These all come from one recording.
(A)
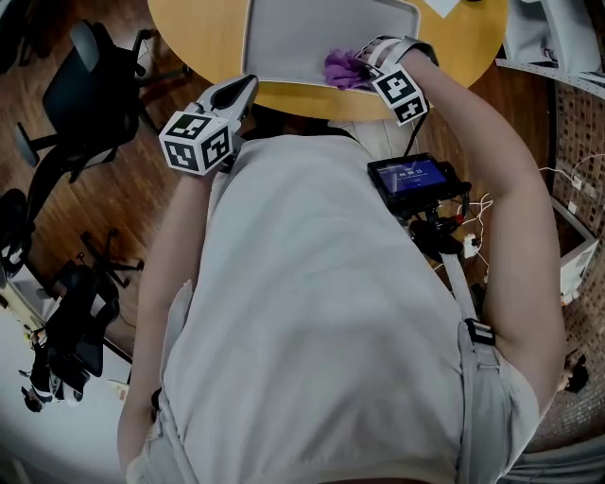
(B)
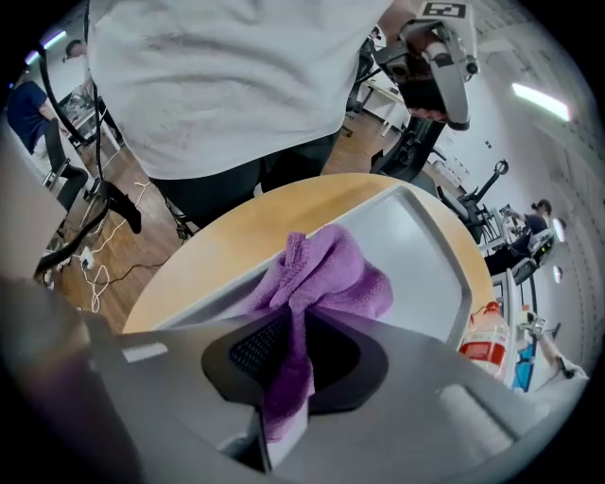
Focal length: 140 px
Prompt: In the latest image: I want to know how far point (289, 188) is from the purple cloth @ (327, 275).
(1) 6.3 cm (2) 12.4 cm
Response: (2)

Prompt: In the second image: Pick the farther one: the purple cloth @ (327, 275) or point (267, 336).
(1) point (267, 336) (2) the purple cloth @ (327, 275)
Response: (2)

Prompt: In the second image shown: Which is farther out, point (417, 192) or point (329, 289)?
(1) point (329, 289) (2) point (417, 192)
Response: (2)

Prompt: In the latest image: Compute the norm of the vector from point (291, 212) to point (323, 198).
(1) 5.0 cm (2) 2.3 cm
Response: (1)

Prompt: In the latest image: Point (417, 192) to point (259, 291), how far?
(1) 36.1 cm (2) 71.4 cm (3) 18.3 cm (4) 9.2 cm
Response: (1)

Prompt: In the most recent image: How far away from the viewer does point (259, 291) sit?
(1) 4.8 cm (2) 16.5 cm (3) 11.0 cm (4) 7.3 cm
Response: (3)

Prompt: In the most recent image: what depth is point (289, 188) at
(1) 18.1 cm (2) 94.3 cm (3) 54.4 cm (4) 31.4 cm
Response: (1)

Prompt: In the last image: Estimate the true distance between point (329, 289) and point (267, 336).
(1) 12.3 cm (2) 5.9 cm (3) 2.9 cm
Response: (2)

